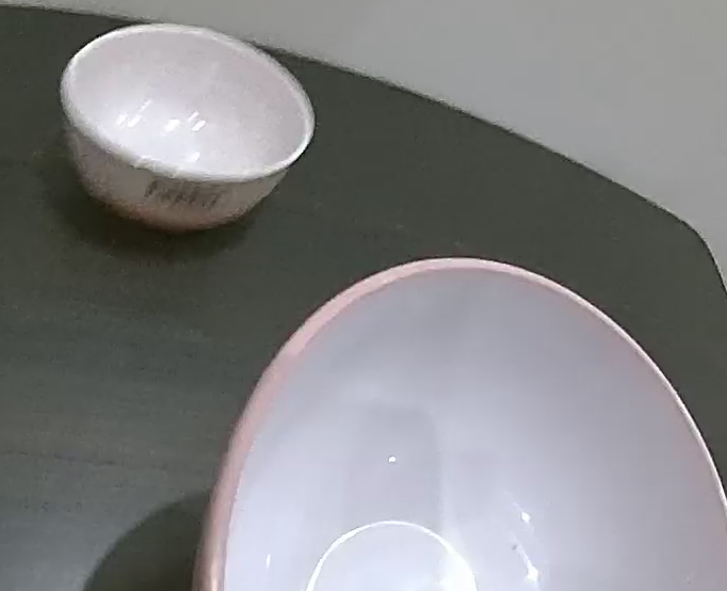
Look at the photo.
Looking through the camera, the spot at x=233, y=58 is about 30.6 cm away.
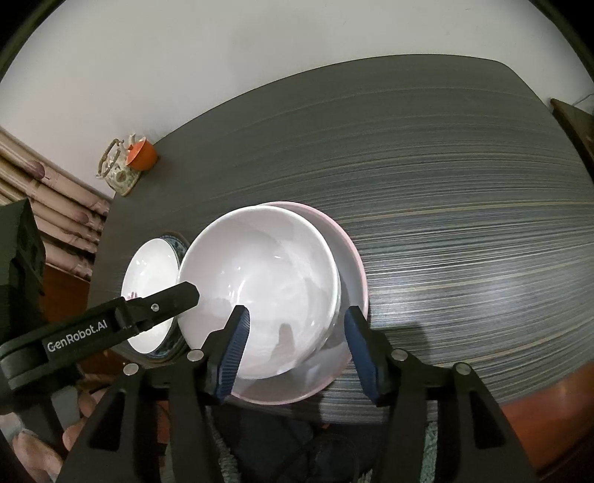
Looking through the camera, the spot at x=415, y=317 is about 17.5 cm away.
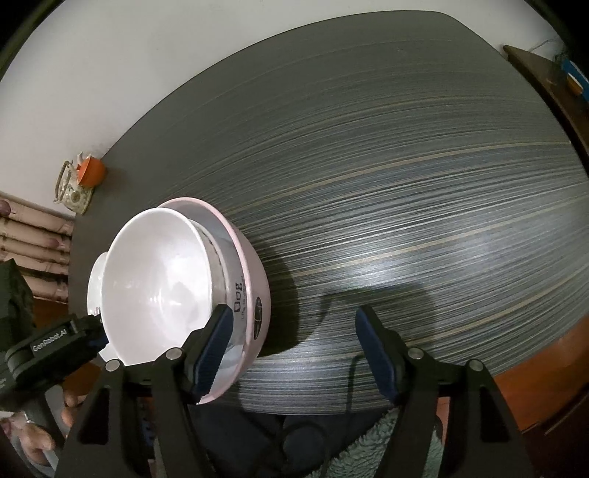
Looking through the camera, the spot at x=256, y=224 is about 20.7 cm away.
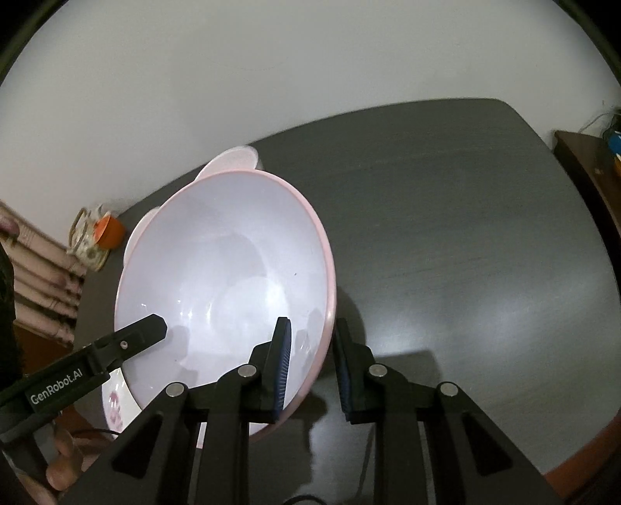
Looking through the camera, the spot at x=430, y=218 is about 24.6 cm away.
